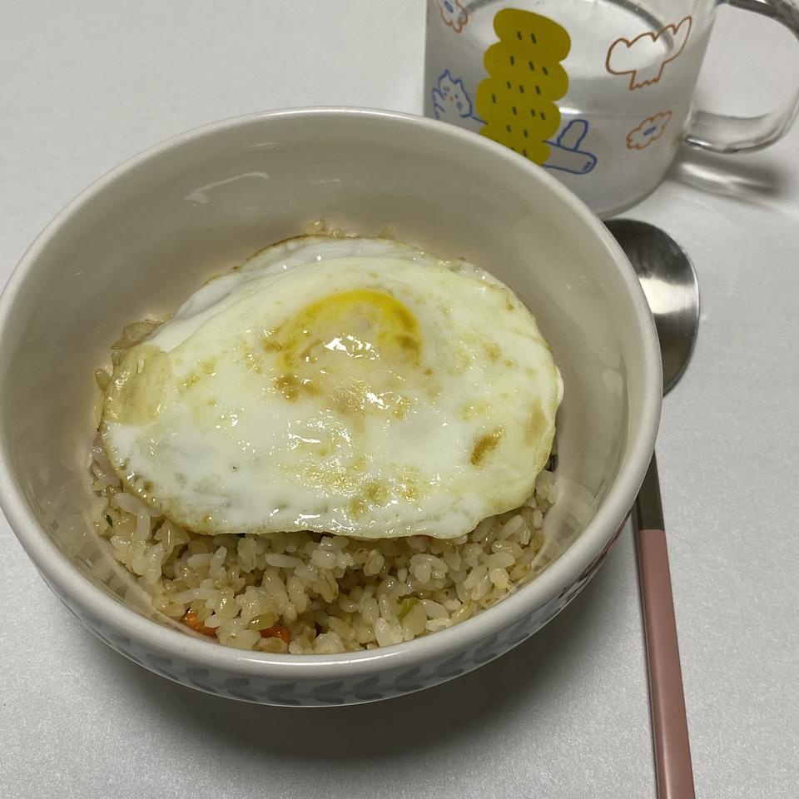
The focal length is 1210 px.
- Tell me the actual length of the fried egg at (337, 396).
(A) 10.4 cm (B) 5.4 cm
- (A) 10.4 cm
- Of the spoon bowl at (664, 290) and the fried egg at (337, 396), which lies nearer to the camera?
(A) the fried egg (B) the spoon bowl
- (A) the fried egg
